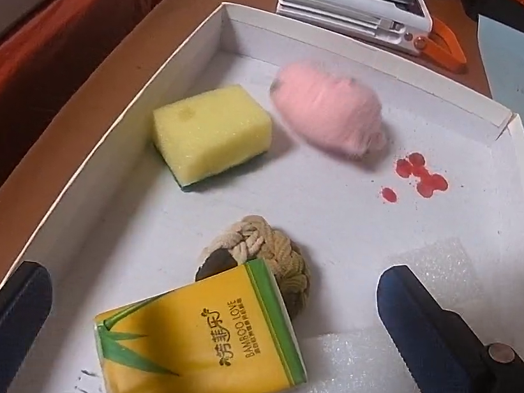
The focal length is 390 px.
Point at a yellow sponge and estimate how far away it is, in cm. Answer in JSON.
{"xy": [217, 129], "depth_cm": 20.8}
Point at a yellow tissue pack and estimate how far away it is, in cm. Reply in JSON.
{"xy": [210, 346], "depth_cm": 12.9}
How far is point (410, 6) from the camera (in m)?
0.320
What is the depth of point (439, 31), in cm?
36.2
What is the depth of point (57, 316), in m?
0.166
